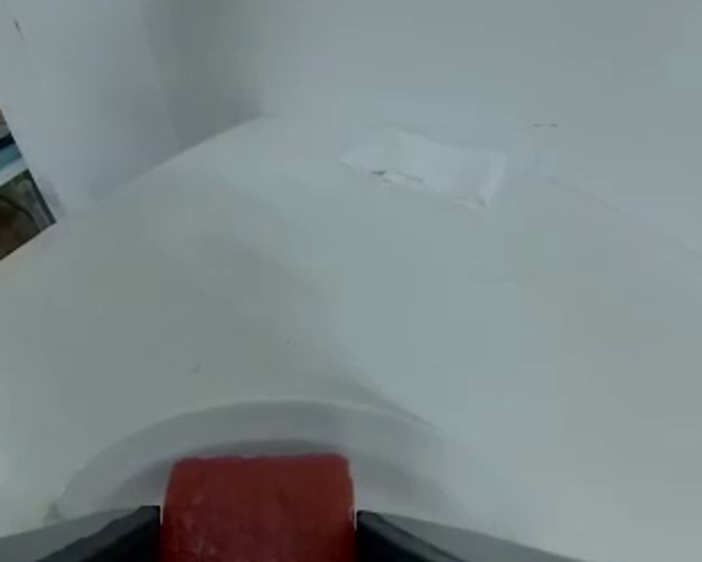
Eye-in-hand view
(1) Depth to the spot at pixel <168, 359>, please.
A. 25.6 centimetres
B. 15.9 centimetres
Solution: B
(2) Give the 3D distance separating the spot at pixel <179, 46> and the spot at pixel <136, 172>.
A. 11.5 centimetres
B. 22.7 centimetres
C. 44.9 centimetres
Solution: B
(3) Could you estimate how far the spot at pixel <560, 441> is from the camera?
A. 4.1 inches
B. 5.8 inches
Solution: B
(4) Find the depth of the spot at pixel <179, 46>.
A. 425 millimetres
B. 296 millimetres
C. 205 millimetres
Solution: A
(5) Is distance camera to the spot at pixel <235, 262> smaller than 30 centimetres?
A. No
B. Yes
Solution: B
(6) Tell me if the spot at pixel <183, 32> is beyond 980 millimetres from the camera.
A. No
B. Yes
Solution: A
